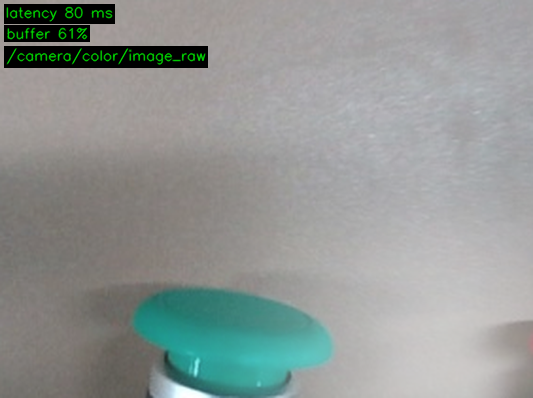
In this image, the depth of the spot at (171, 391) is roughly 14 centimetres.
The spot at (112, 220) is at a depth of 17 centimetres.
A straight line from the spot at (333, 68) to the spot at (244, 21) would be 2 centimetres long.
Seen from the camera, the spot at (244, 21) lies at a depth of 17 centimetres.
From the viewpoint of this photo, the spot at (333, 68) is 17 centimetres away.
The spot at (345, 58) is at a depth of 17 centimetres.
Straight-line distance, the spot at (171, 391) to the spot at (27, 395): 5 centimetres.
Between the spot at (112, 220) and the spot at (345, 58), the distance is 7 centimetres.
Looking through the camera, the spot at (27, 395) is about 17 centimetres away.
